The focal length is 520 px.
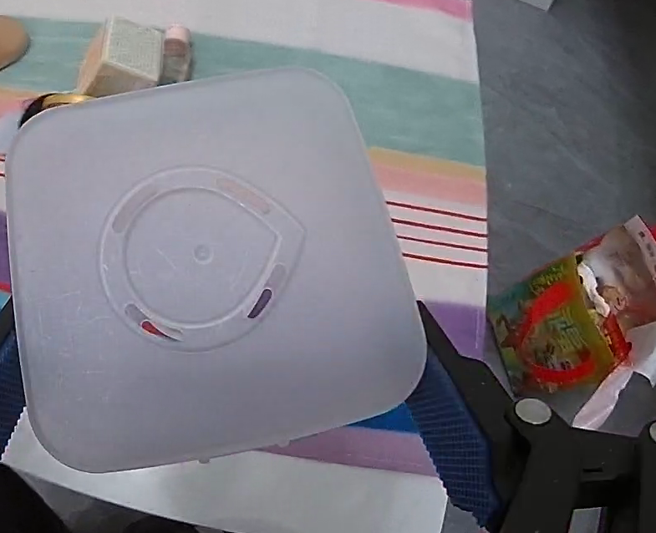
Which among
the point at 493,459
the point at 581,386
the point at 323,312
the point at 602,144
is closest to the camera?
the point at 493,459

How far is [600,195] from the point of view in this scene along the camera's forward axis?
96.3 centimetres

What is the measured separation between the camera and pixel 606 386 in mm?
518

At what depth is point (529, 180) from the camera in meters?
0.95

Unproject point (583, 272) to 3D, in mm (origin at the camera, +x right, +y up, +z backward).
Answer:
(343, -23, -628)

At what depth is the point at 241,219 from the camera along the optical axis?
0.10m

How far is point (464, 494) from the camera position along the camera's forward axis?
83mm

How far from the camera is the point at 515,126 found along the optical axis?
988 millimetres

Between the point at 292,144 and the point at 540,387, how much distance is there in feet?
2.32

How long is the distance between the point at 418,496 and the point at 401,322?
237 millimetres

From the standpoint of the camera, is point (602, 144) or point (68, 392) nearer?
point (68, 392)

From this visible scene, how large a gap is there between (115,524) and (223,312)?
729 mm

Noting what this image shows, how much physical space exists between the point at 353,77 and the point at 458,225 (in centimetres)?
14.5

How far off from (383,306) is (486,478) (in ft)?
0.14

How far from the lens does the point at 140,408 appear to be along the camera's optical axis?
0.299 ft

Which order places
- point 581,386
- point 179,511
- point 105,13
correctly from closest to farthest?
1. point 179,511
2. point 105,13
3. point 581,386

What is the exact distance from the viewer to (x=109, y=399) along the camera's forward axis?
90 millimetres

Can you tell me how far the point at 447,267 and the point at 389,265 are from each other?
25.4cm

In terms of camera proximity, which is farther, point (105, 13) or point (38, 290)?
point (105, 13)

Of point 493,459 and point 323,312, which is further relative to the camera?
point 323,312

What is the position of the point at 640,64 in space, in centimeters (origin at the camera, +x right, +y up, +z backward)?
(88.3, 47.4, -113.6)

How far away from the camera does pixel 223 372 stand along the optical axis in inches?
3.76

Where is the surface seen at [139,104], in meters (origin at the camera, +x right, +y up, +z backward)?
(-0.041, 0.035, -0.102)
